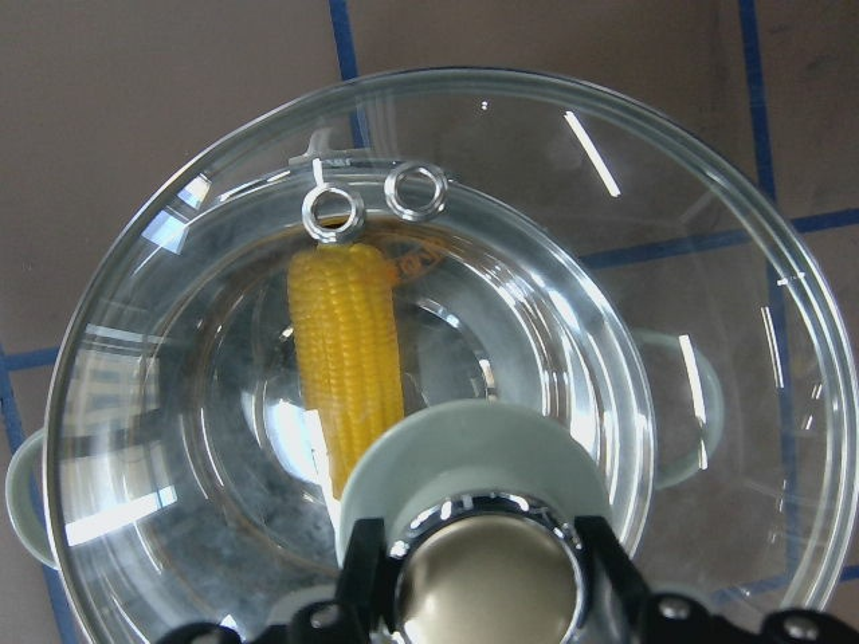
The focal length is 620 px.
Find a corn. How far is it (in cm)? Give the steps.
Position in the image: (338, 285)
Opposite edges: (300, 373), (399, 366)
Size in pixels = √((399 - 300)² + (373 - 366)²) = 99 px
Actual size ≈ 4.5 cm
Depth = focal length · actual size / size in pixels = 620 · 4.5 / 99 = 28.2 cm
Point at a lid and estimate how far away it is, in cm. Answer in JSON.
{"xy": [544, 251], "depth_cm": 26.0}
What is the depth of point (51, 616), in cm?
39.7
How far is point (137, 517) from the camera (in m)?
0.213
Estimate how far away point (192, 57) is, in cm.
36.0
